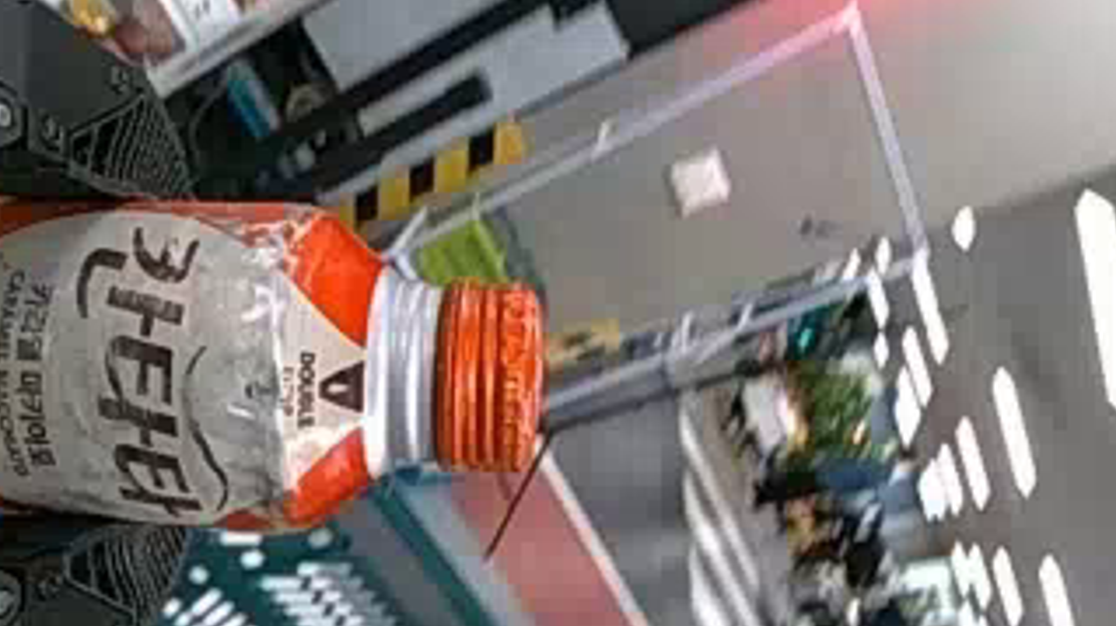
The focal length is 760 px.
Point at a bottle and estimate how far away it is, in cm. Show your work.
Location: (138, 361)
Edges: (181, 524), (191, 206)
Size in pixels = √((191 − 181)² + (524 − 206)²) = 318 px
True size ≈ 6.1 cm
Distance = focal length × true size / size in pixels = 760 × 6.1 / 318 = 14.6 cm
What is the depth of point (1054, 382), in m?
3.711
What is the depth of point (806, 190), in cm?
194.1
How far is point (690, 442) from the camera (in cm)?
574.6
